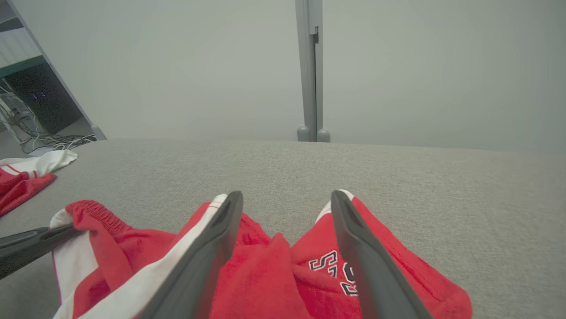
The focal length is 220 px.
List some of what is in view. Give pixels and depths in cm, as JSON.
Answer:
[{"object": "grey post", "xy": [311, 71], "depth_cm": 58.1}, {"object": "garment", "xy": [309, 265], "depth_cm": 17.2}]

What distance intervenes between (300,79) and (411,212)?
0.489 m

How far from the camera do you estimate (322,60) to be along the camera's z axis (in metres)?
0.542

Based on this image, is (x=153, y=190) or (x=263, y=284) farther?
(x=153, y=190)

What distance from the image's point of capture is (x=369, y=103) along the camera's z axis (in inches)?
22.67

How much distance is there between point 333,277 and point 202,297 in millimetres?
123

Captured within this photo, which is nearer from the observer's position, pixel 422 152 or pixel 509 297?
pixel 509 297

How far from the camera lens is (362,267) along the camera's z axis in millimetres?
71

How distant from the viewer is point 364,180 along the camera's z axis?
28.2cm

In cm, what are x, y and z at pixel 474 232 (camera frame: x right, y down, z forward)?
(18.6, 5.3, 20.6)

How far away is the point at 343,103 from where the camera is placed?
1.951 feet

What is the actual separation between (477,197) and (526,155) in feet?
0.509

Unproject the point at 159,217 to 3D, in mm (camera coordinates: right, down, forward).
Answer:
(-152, 49, 269)

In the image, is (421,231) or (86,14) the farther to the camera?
(86,14)

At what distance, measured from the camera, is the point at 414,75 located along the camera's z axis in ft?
1.642

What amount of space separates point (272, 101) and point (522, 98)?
60.7 cm

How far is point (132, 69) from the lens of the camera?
72.6cm

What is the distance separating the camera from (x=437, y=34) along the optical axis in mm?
439
